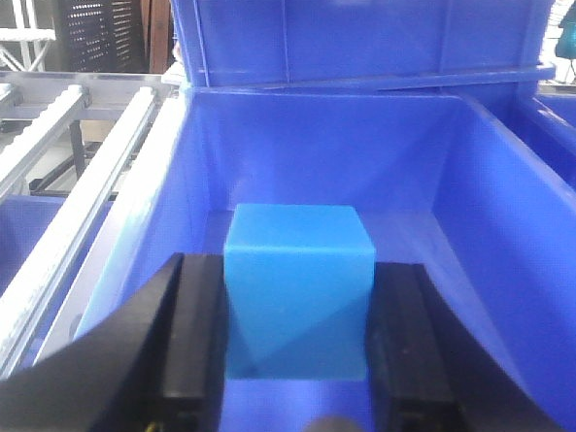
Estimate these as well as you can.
(1) Which is nearer in depth, the blue bin @ (498,242) or the blue block @ (297,270)?
Solution: the blue block
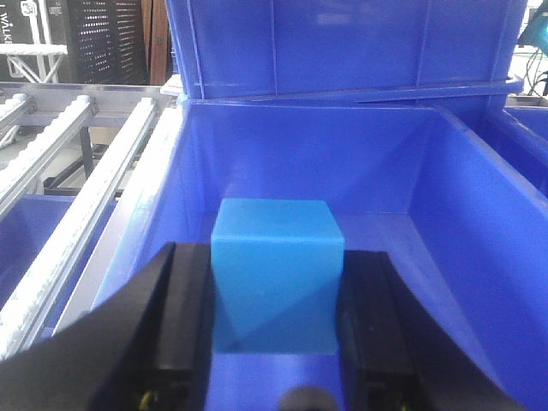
(2) Which is nearer in depth, the roller tracks @ (78,206) or the blue block @ (274,274)?
Solution: the blue block
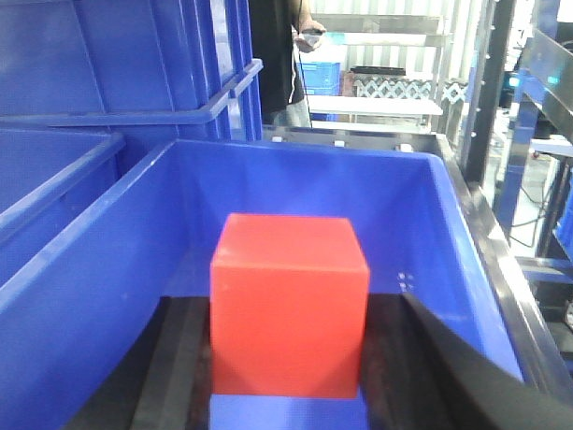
(3) Which is nearer in depth, pixel (494,264) or the red block @ (290,293)?
Solution: the red block @ (290,293)
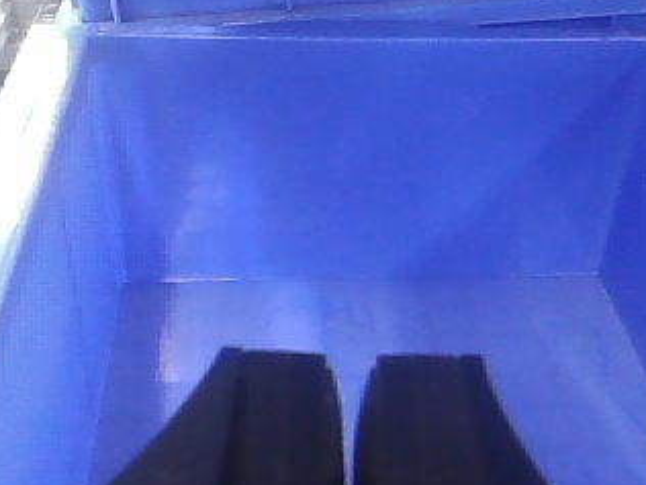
(4) Which is nearer in depth, pixel (579,479) or pixel (391,338)?
Solution: pixel (579,479)
